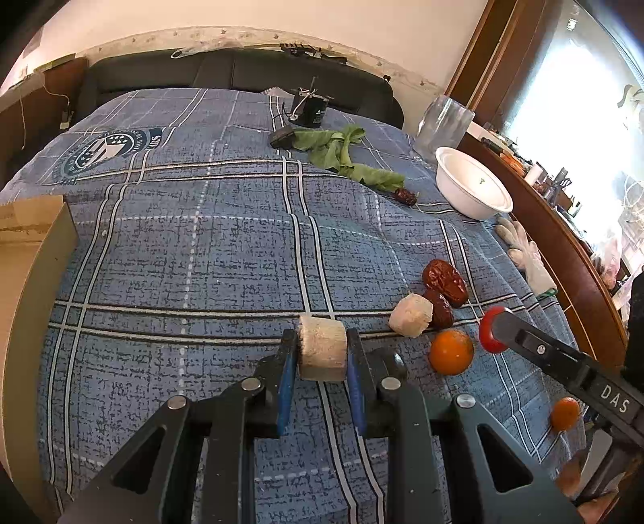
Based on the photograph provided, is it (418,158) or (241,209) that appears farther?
(418,158)

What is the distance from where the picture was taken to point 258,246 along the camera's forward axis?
6.38 inches

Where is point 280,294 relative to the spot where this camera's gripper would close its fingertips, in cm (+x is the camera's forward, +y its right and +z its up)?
(1.7, -2.4, 2.1)

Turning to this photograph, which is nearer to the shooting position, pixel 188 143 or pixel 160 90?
pixel 188 143

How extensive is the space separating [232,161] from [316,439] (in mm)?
232

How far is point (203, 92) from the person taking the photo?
1.228 feet

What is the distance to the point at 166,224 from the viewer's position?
14.7 cm

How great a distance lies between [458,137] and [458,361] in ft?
1.41

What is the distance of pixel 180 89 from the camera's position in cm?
36.3

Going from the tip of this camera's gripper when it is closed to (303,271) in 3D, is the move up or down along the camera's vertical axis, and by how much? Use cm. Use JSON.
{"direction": "up", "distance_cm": 3.5}

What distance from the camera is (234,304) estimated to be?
13.4 cm

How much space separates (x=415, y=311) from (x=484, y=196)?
0.34 meters

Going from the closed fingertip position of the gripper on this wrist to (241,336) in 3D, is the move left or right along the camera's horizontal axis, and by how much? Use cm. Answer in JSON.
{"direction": "left", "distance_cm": 4.2}

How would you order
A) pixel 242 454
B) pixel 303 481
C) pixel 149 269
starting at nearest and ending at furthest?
pixel 242 454 → pixel 303 481 → pixel 149 269

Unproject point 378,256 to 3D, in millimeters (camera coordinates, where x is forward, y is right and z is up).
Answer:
(194, 46, 11)

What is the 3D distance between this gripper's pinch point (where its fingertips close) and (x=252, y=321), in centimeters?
3.8

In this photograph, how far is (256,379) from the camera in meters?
0.08

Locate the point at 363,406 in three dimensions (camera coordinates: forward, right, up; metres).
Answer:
(0.070, 0.014, -0.043)

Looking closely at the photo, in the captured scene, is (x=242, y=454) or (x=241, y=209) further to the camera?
(x=241, y=209)

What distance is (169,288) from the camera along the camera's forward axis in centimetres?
12.6

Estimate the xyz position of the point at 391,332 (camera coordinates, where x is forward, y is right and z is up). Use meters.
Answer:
(0.155, 0.046, -0.040)

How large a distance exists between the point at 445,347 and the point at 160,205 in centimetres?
22.1

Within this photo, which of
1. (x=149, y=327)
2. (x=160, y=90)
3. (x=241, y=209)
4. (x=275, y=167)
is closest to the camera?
(x=149, y=327)

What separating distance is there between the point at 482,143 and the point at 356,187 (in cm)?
86.8

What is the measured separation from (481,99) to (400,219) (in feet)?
3.64

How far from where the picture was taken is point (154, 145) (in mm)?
215

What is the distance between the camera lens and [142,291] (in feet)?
0.39
